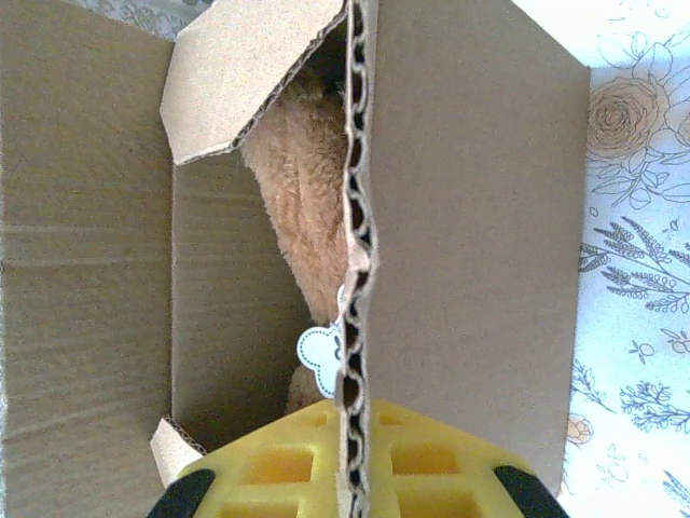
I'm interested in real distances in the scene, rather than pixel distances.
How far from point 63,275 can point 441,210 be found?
150 millimetres

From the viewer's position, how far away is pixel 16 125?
15.2 centimetres

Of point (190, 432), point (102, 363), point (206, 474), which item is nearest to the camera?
point (206, 474)

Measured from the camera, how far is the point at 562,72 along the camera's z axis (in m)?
0.179

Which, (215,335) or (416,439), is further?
(215,335)

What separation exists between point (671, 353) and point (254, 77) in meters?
0.212

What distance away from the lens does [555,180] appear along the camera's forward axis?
184mm

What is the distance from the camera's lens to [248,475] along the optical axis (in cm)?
6.4

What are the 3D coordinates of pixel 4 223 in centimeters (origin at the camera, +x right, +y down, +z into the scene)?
(-12.6, -1.3, 15.3)

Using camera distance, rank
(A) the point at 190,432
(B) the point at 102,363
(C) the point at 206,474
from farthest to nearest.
(A) the point at 190,432 > (B) the point at 102,363 > (C) the point at 206,474

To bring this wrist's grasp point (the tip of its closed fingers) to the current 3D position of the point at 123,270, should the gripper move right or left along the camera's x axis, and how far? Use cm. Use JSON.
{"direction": "left", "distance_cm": 9.9}

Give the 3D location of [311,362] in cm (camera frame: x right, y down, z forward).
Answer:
(-1.8, 4.9, 20.0)

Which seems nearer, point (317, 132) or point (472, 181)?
point (472, 181)

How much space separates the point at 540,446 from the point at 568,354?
4.9 cm

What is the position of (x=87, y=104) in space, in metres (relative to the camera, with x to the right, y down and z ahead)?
(-0.104, -0.062, 0.167)

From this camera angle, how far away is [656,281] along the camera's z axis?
19.6 centimetres

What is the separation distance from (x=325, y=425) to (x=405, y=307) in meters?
0.046

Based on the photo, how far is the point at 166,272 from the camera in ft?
0.640

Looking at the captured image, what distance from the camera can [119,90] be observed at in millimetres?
175

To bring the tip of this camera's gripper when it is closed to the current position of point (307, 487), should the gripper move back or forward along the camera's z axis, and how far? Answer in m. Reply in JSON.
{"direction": "back", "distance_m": 0.034}

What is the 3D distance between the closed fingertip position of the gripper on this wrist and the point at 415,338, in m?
0.034

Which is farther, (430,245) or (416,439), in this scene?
(430,245)

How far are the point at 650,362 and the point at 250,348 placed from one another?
198 millimetres

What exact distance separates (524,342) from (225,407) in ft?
0.489

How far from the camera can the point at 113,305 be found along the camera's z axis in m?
0.181

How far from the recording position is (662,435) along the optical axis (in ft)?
0.638

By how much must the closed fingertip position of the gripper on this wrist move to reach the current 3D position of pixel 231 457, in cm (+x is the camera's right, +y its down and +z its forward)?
(-2.0, -0.4, -2.6)
